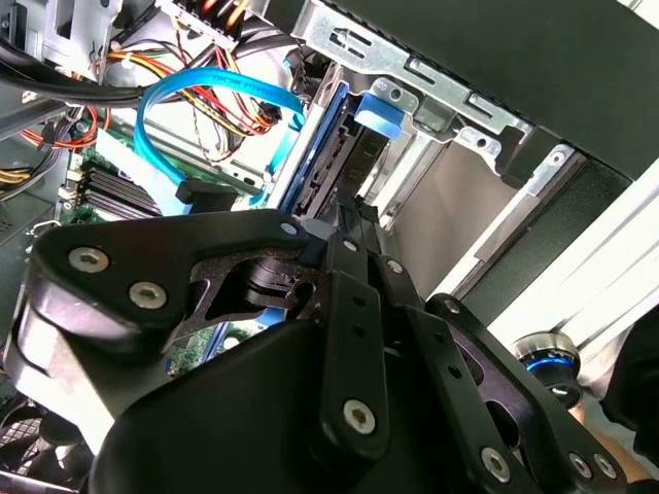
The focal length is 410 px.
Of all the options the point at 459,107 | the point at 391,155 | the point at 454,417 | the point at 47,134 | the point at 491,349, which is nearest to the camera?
the point at 454,417

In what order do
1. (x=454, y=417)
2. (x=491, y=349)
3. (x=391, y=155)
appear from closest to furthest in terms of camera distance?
1. (x=454, y=417)
2. (x=491, y=349)
3. (x=391, y=155)

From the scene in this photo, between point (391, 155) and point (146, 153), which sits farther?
point (391, 155)

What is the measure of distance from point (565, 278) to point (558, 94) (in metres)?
0.30

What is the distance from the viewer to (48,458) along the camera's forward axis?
0.33 meters

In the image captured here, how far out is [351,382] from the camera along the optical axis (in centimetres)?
6.9

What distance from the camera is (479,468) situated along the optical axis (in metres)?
0.06

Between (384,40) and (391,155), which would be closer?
(384,40)

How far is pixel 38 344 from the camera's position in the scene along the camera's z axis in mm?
70

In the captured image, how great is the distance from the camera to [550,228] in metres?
0.15

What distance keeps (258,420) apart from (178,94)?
0.21 m

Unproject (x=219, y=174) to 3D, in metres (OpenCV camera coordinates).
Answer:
(-0.085, -0.055, 0.319)

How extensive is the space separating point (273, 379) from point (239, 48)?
0.19 m

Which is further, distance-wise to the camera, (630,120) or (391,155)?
(391,155)

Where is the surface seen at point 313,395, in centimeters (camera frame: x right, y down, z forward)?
(-0.2, 2.5, 6.8)

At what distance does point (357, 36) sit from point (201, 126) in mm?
211

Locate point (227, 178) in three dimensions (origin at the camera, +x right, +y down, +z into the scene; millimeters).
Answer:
(-79, -52, 320)

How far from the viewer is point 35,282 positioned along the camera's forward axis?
0.07 meters

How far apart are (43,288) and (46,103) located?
0.805ft

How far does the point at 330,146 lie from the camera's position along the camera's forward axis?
157mm

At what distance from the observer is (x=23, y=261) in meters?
0.33

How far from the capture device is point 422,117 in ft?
0.47

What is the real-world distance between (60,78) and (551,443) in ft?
0.86
